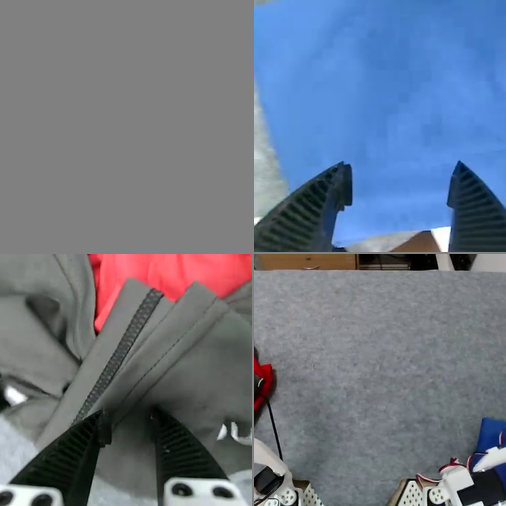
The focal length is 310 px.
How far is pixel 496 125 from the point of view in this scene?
201 mm

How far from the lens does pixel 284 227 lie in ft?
0.30

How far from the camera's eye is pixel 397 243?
0.25 metres

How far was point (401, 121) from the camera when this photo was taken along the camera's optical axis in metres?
0.20

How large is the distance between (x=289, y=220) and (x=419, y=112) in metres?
0.12

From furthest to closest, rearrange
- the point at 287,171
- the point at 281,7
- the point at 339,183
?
1. the point at 287,171
2. the point at 281,7
3. the point at 339,183

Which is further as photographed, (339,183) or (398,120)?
(398,120)

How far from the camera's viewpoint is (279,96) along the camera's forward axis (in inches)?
7.89

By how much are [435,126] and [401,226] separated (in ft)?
0.27

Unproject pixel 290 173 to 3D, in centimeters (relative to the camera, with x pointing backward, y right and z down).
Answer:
(-22.0, -6.4, 3.4)

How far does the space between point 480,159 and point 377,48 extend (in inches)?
3.94

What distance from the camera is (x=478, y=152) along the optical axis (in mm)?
208

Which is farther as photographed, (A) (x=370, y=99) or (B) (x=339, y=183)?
(A) (x=370, y=99)

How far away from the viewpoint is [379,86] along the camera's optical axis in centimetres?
19.5

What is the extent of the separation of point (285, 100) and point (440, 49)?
0.337 feet

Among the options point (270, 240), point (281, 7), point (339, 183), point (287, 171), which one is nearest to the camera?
point (270, 240)

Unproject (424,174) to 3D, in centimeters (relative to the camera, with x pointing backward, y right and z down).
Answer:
(-21.4, 3.1, 3.4)

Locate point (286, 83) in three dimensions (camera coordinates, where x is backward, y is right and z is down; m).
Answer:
(-0.197, -0.060, -0.027)

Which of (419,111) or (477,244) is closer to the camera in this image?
(477,244)

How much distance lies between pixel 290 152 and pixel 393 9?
0.12 m

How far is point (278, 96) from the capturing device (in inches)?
7.89

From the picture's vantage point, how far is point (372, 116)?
0.662ft

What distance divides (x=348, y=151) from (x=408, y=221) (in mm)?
70
